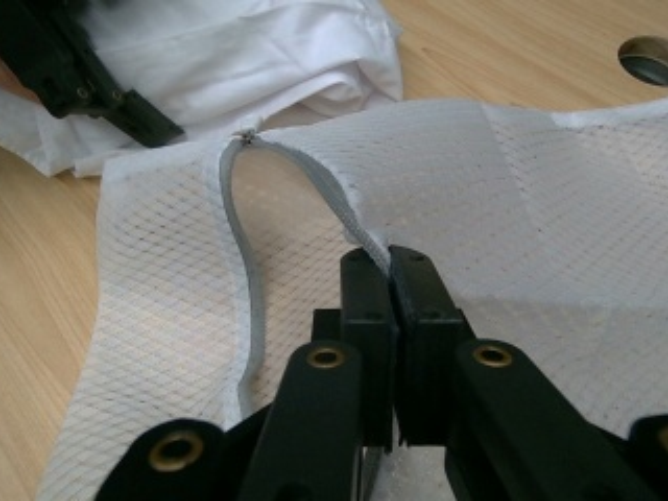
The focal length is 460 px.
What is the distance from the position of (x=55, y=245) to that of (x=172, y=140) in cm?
8.9

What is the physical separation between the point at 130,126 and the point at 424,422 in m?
0.239

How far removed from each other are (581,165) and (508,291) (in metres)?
0.098

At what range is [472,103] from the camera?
0.260 meters

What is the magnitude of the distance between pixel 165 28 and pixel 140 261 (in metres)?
0.136

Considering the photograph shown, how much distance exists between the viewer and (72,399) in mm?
217

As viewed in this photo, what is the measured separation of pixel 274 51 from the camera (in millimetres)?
264

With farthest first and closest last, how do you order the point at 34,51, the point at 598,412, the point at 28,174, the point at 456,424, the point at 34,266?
the point at 28,174 → the point at 34,266 → the point at 34,51 → the point at 598,412 → the point at 456,424

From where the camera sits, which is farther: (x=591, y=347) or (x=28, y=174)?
(x=28, y=174)

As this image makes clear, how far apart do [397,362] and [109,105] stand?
0.738ft

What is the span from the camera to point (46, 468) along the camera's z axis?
0.666 feet

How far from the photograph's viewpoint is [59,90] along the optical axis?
8.99 inches

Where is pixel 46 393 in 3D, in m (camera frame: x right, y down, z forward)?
(-0.139, 0.069, 0.221)

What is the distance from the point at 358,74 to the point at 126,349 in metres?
0.200

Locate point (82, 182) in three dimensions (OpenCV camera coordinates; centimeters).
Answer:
(-15.3, -4.1, 27.9)

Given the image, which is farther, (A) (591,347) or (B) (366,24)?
(B) (366,24)

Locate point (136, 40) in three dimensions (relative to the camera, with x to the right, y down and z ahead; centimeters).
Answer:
(-10.9, -11.7, 25.3)

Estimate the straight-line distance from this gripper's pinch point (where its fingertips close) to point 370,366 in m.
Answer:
0.037

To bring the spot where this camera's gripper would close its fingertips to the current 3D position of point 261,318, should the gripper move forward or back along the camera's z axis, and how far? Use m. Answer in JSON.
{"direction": "forward", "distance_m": 0.113}

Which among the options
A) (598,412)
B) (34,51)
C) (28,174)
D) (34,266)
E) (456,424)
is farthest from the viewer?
(28,174)

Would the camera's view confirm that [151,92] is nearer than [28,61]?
No

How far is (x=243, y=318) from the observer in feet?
0.724

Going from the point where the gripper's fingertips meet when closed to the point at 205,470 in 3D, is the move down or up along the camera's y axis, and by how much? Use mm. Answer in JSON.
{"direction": "down", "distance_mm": 19}

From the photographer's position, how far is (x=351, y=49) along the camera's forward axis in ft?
0.858

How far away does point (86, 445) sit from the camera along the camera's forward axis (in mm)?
204

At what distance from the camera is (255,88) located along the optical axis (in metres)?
0.264

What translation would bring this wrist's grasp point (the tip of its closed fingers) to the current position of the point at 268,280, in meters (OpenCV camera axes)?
(-0.044, 0.009, 0.120)
